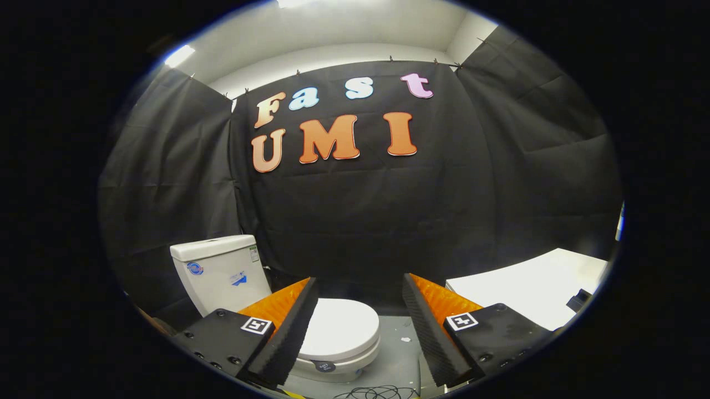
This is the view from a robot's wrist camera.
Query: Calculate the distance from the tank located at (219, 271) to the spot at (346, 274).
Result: 33.4 inches
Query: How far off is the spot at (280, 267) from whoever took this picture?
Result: 50.4 inches
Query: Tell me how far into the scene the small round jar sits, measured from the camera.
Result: no small round jar in view
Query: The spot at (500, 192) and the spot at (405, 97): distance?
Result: 37.0 inches
